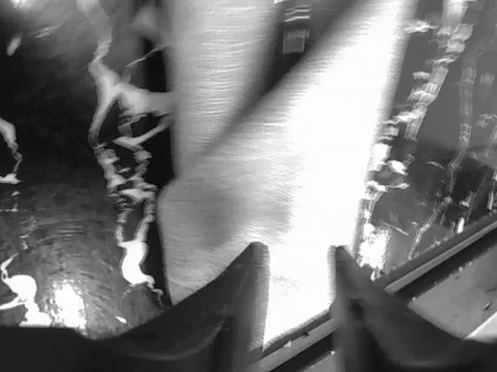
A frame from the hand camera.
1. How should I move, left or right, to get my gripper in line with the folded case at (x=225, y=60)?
left
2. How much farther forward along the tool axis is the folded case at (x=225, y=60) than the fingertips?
about 21 millimetres
